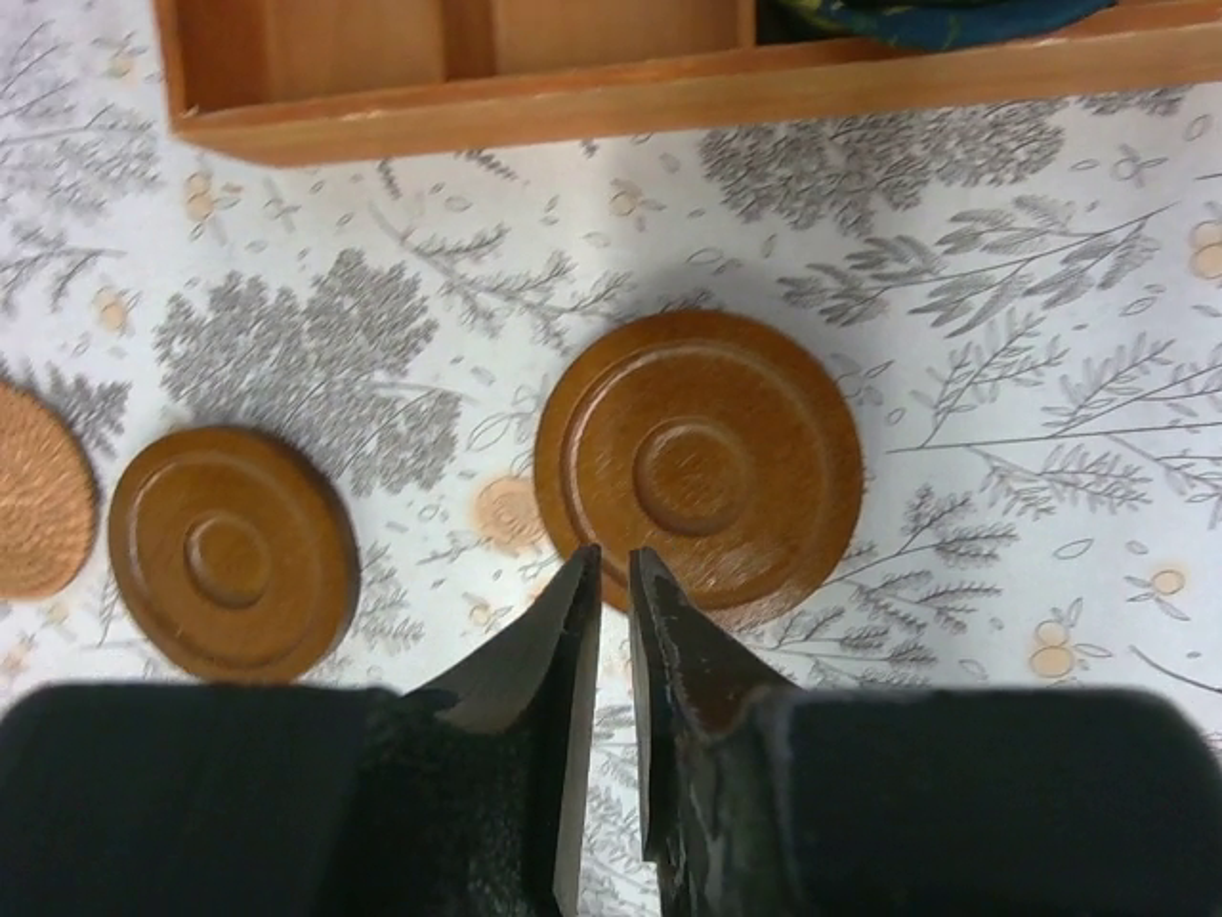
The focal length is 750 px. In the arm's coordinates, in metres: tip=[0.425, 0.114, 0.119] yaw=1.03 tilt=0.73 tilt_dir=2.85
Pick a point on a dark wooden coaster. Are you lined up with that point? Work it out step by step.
Dark wooden coaster: at (697, 440)
Spot straight below the gripper: (685, 469)
Gap right in the image ~ 0.003 m
Gap up in the image ~ 0.010 m
Image right, in the arm's axes = (cos(yaw), sin(yaw)) = (cos(1.03), sin(1.03)) = (0.515, 0.857)
Image up, in the arm's axes = (-sin(yaw), cos(yaw)) = (-0.857, 0.515)
Move = gap right * image right + gap up * image up = 0.003 * (0.515, 0.857) + 0.010 * (-0.857, 0.515) = (-0.007, 0.008) m
New position = tip + move = (0.425, 0.114) + (-0.007, 0.008) = (0.418, 0.122) m
Distance to move = sqrt((-0.007)**2 + 0.008**2) = 0.011 m
Lined up (within 0.02 m)? 0.011 < 0.02, so yes
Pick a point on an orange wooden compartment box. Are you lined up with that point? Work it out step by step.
Orange wooden compartment box: at (273, 81)
Spot straight below the gripper: (685, 469)
Gap right in the image ~ -0.145 m
Gap up in the image ~ 0.131 m
Image right, in the arm's axes = (cos(yaw), sin(yaw)) = (cos(1.03), sin(1.03)) = (0.515, 0.857)
Image up, in the arm's axes = (-sin(yaw), cos(yaw)) = (-0.857, 0.515)
Move = gap right * image right + gap up * image up = -0.145 * (0.515, 0.857) + 0.131 * (-0.857, 0.515) = (-0.187, -0.057) m
New position = tip + move = (0.425, 0.114) + (-0.187, -0.057) = (0.238, 0.057) m
Distance to move = sqrt((-0.187)**2 + (-0.057)**2) = 0.195 m
Lined up (within 0.02 m)? 0.195 >= 0.02, so no
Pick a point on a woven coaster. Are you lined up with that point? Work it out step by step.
Woven coaster: at (48, 497)
Spot straight below the gripper: (685, 469)
Gap right in the image ~ -0.269 m
Gap up in the image ~ -0.023 m
Image right, in the arm's axes = (cos(yaw), sin(yaw)) = (cos(1.03), sin(1.03)) = (0.515, 0.857)
Image up, in the arm's axes = (-sin(yaw), cos(yaw)) = (-0.857, 0.515)
Move = gap right * image right + gap up * image up = -0.269 * (0.515, 0.857) + (-0.023) * (-0.857, 0.515) = (-0.119, -0.242) m
New position = tip + move = (0.425, 0.114) + (-0.119, -0.242) = (0.306, -0.128) m
Distance to move = sqrt((-0.119)**2 + (-0.242)**2) = 0.270 m
Lined up (within 0.02 m)? 0.270 >= 0.02, so no
